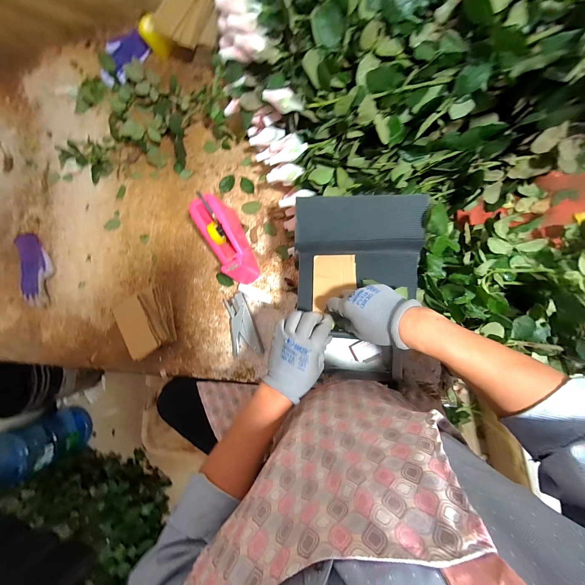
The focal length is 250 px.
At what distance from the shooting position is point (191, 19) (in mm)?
593

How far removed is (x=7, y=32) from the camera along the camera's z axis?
785mm

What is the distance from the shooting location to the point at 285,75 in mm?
482

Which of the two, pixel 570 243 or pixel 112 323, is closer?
pixel 570 243

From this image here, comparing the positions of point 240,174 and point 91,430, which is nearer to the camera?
point 240,174

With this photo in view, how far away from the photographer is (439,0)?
410mm

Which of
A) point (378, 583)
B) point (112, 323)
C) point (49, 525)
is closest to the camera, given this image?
point (378, 583)

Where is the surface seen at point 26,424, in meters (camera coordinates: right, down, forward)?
(-1.365, 0.680, 1.274)

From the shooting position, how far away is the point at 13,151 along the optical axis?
29.93 inches

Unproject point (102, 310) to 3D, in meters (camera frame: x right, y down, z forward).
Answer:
(-0.514, 0.049, 0.670)

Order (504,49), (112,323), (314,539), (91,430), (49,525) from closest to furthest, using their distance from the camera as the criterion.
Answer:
(314,539) → (504,49) → (112,323) → (49,525) → (91,430)

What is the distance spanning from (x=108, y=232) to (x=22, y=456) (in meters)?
1.316

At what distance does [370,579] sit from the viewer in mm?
147

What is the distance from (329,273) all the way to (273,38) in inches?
18.01

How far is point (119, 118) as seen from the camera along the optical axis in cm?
68.9

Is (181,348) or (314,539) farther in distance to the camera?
(181,348)

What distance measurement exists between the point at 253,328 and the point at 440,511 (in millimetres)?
474

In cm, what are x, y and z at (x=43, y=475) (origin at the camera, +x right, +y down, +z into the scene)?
(-123.6, 90.6, 123.0)

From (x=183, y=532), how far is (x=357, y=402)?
0.262 meters

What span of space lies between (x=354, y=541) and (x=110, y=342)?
72.0 centimetres

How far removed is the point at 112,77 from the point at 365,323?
3.155 feet

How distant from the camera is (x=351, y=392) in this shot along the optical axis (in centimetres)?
38.2

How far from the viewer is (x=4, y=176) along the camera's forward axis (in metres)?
0.767
